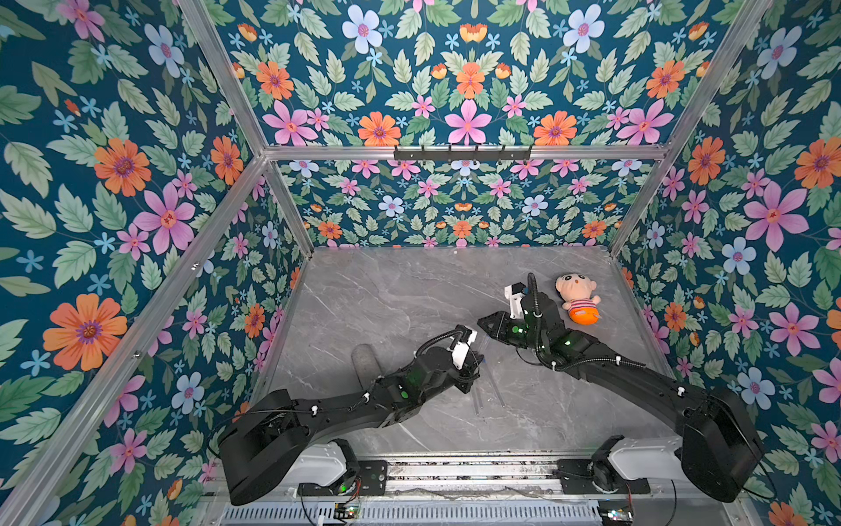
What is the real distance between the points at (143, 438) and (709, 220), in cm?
135.1
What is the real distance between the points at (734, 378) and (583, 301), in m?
0.389
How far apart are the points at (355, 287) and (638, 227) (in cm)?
102.0
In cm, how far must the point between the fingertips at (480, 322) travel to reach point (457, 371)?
16.2
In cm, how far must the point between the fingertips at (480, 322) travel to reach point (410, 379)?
25.6
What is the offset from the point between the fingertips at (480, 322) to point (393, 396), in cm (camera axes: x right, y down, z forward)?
-18.6, 10.9, -21.8
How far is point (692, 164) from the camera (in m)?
0.886
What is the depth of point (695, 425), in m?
0.418
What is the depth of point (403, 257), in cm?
119.9
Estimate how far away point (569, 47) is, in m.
0.757
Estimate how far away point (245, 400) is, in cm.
90.0
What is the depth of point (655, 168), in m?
0.993
